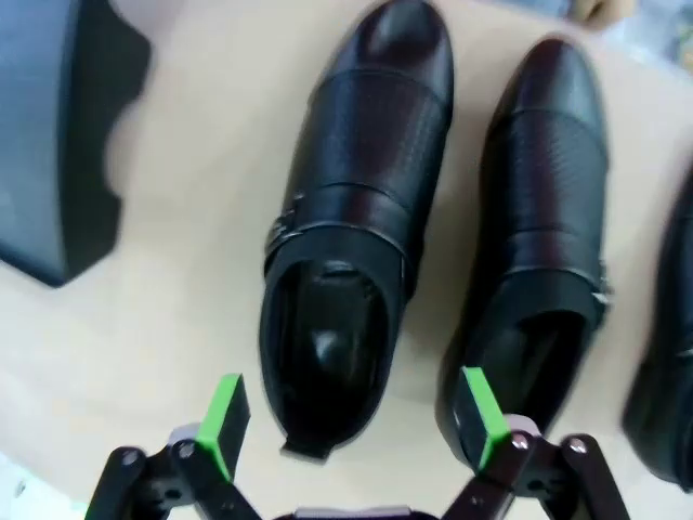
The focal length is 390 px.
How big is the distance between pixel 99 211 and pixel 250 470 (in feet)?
0.814

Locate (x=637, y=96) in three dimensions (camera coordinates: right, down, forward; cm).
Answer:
(21.6, -12.7, 21.5)

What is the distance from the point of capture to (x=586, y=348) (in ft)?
0.552

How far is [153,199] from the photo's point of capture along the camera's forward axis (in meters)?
0.268

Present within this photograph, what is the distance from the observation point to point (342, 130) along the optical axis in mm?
188

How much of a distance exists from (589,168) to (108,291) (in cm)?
35.4

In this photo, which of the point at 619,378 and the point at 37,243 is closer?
the point at 37,243

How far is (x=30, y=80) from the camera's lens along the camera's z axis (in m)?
0.166

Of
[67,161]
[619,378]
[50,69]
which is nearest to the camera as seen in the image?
[50,69]

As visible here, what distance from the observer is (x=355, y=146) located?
18.4 cm

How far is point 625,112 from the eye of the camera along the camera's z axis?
0.220 metres

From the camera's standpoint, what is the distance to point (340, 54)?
20.7 centimetres

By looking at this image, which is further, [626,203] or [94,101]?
[626,203]

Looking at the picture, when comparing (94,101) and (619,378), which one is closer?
(94,101)

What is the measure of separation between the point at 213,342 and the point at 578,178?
267 mm

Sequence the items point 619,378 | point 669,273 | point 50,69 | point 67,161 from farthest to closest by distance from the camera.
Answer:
point 619,378 > point 669,273 > point 67,161 > point 50,69

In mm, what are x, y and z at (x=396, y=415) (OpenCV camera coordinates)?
(38, 112, 282)

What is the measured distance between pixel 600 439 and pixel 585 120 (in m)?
0.265

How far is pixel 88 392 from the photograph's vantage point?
31.5 centimetres

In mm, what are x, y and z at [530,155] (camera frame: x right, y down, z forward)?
(95, -58, 183)

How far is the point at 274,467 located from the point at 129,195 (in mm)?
254

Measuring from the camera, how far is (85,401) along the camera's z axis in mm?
318

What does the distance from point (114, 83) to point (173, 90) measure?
47 mm
